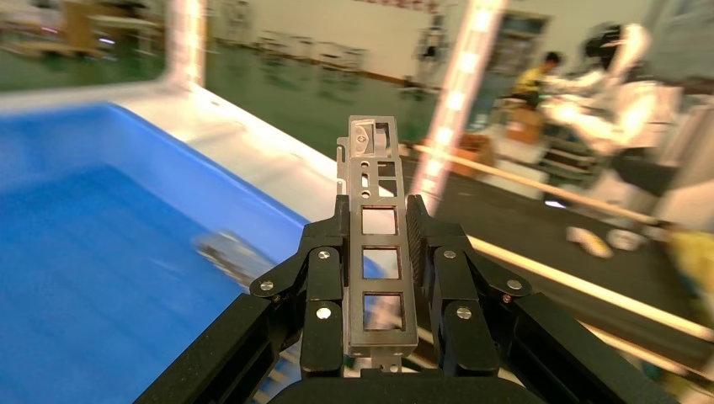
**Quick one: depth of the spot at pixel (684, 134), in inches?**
Looks like 61.3 in.

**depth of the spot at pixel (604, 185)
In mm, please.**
Maybe 1853 mm.

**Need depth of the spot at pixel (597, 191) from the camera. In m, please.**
The spot at pixel (597, 191) sits about 1.893 m away.

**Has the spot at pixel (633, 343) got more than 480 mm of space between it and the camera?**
Yes

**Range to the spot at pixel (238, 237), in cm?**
It's 37.7 cm away.

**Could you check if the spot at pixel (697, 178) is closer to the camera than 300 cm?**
Yes

